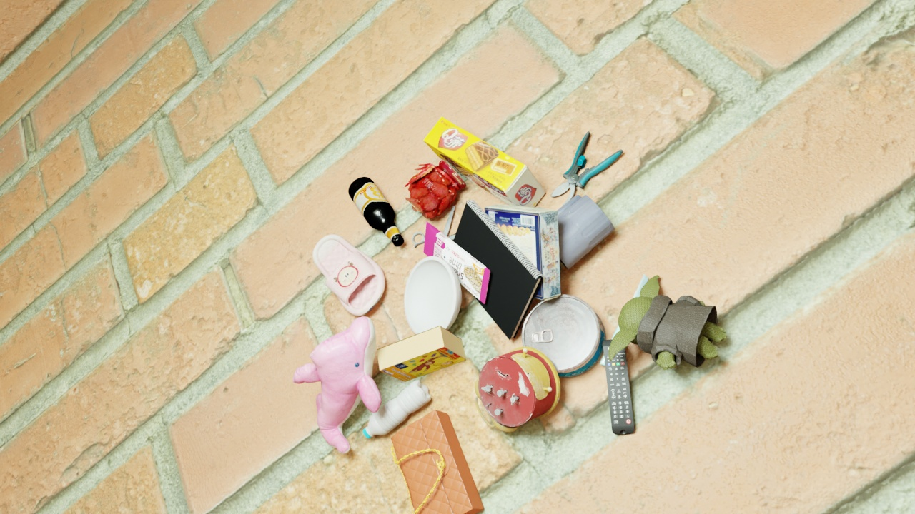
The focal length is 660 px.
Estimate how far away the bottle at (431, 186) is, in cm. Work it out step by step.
Edge pixels: (448, 164), (415, 210)
Real size ≈ 11.0 cm
Size in the image = √((448 - 415)² + (210 - 164)²) = 57 px
Depth = focal length × real size / size in the image = 660 × 11.0 / 57 = 127.4 cm
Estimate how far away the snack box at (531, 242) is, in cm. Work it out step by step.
Edge pixels: (503, 205), (557, 297)
Real size ≈ 18.0 cm
Size in the image = √((557 - 503)² + (297 - 205)²) = 107 px
Depth = focal length × real size / size in the image = 660 × 18.0 / 107 = 111.0 cm
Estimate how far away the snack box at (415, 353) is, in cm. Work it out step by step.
Edge pixels: (379, 369), (461, 339)
Real size ≈ 15.3 cm
Size in the image = √((461 - 379)² + (369 - 339)²) = 87 px
Depth = focal length × real size / size in the image = 660 × 15.3 / 87 = 116.1 cm
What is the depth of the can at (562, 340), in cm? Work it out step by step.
Edge pixels: (534, 307), (597, 360)
Real size ≈ 13.6 cm
Size in the image = √((597 - 534)² + (360 - 307)²) = 82 px
Depth = focal length × real size / size in the image = 660 × 13.6 / 82 = 109.5 cm
